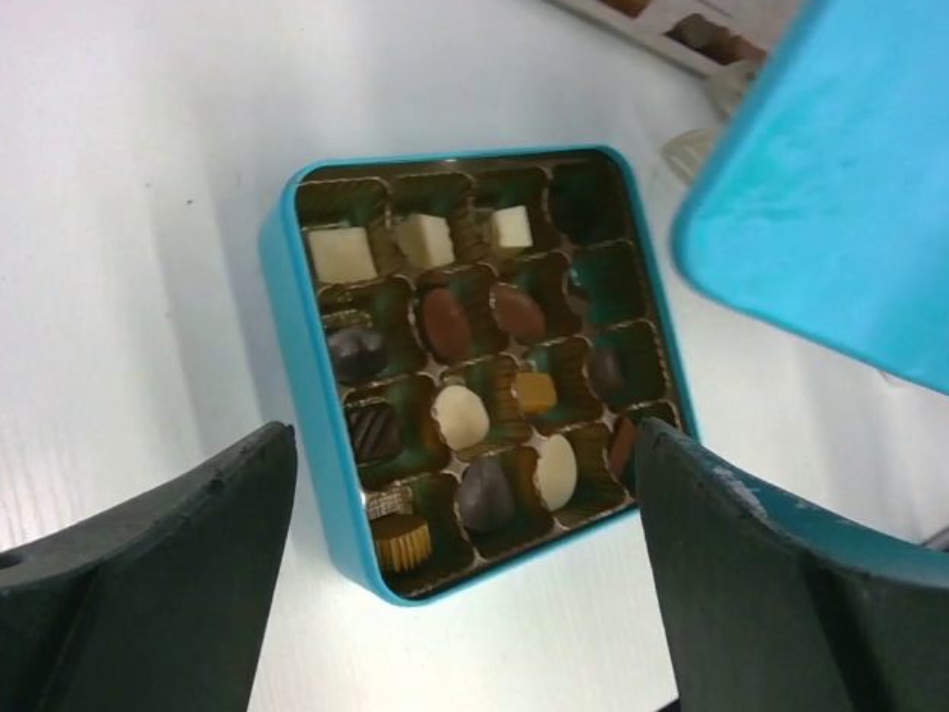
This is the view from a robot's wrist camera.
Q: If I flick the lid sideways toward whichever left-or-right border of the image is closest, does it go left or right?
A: right
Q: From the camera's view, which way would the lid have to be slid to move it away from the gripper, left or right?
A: right
